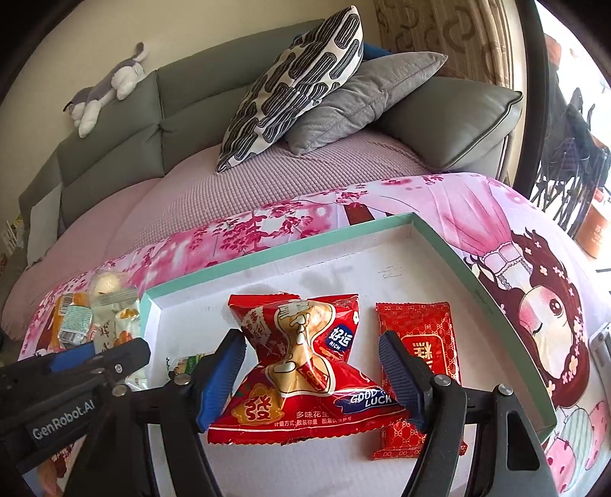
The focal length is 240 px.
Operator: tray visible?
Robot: yes
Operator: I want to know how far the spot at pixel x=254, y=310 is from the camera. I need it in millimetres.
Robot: It's roughly 101 millimetres from the lens.
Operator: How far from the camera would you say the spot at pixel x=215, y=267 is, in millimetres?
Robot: I'd estimate 208 millimetres.
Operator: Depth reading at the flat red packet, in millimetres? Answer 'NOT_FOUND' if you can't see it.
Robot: Roughly 155 millimetres from the viewpoint.
